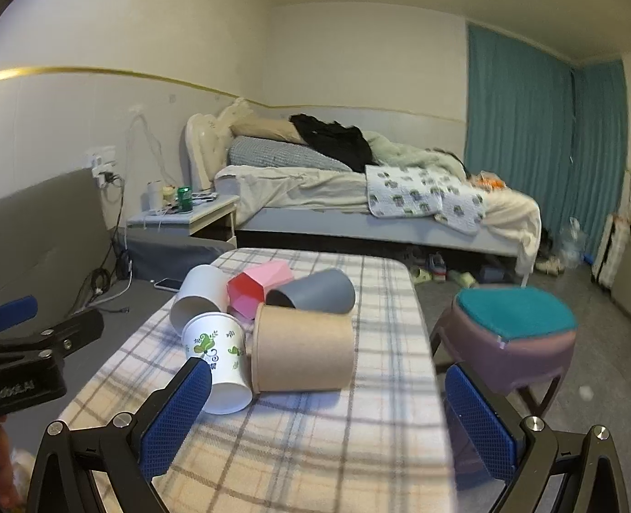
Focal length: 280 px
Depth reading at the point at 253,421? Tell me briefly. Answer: I'd say 0.22 m.
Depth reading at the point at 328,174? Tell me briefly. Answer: I'd say 1.50 m.
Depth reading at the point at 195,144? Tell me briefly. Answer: I'd say 1.45 m.
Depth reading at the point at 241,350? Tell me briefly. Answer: I'd say 0.25 m.
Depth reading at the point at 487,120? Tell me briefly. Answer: I'd say 2.40 m.
